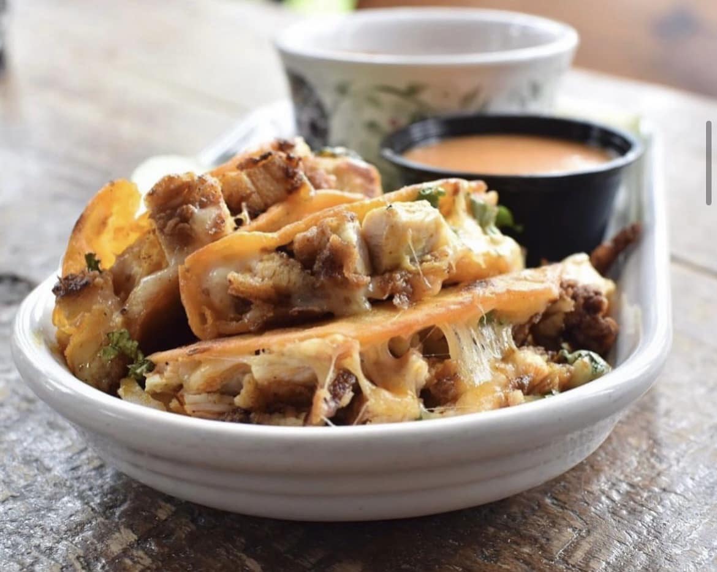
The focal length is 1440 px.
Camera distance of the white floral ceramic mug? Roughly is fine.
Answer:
Somewhere near 21 inches.
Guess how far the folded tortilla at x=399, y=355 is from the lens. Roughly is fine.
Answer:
About 14 inches.
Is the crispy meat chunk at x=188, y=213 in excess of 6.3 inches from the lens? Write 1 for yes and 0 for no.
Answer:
1
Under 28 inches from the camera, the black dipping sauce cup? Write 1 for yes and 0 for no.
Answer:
1
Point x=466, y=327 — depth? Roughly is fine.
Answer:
About 14 inches from the camera.
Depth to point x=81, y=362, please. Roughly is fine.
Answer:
Its depth is about 14 inches.
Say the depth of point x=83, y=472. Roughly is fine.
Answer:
Depth: 15 inches.
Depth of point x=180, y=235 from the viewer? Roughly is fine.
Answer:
Around 14 inches.
